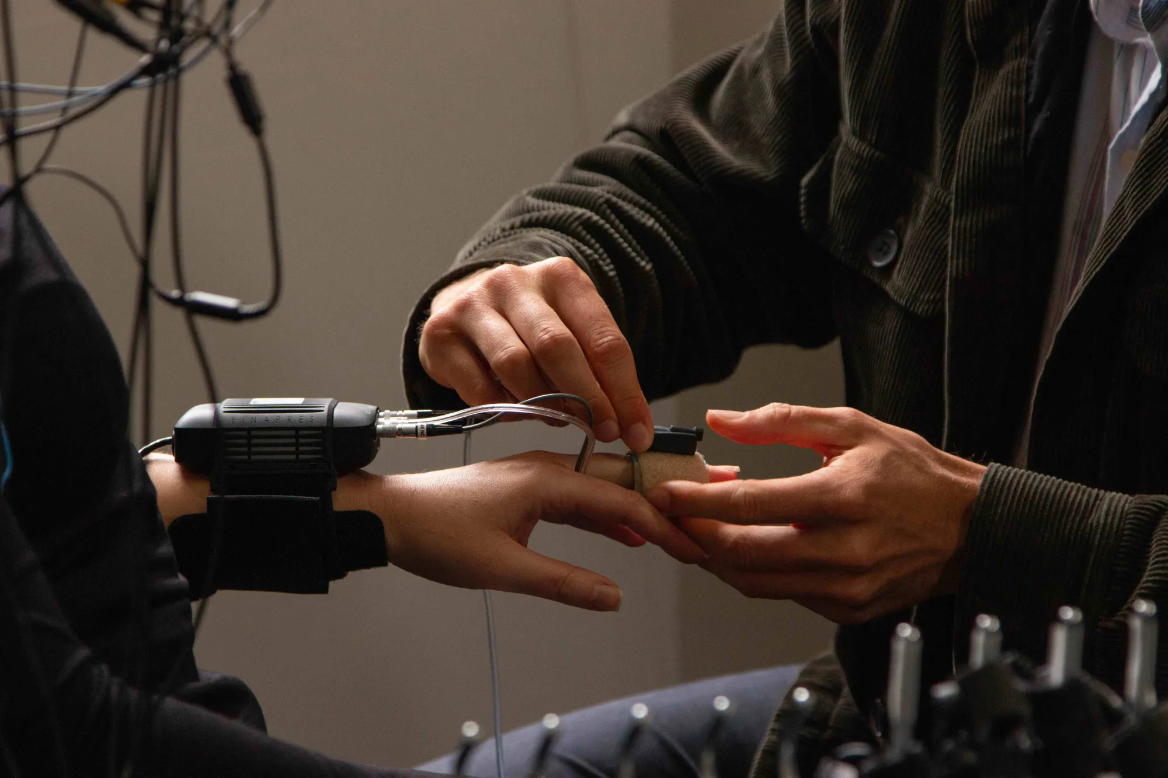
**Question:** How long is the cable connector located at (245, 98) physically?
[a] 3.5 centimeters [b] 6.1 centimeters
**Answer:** a

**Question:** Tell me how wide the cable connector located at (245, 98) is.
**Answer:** 1.1 centimeters.

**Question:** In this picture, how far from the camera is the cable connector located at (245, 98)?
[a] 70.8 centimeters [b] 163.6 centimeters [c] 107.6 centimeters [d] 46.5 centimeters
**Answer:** a

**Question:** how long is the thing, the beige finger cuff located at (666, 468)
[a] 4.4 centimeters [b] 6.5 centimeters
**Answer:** a

